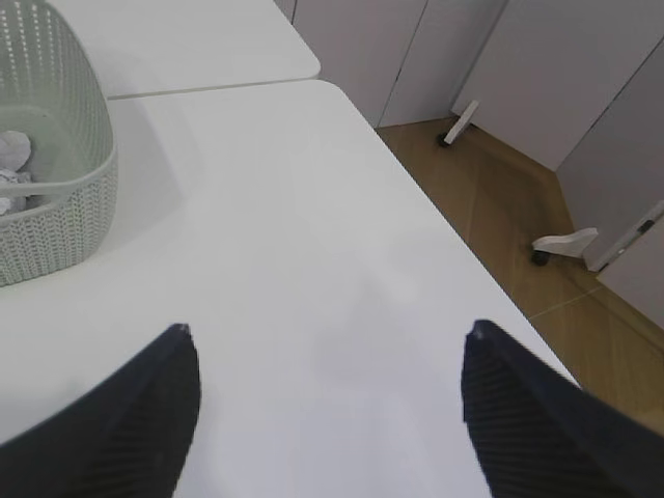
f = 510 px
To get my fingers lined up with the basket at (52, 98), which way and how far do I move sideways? Should be 22.5 cm left.
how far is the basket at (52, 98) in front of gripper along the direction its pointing The basket at (52, 98) is 34.2 cm ahead.
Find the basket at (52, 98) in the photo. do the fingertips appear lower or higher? The fingertips are lower in the photo.
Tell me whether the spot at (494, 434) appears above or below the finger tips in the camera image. The spot at (494, 434) appears below the finger tips in the camera image.
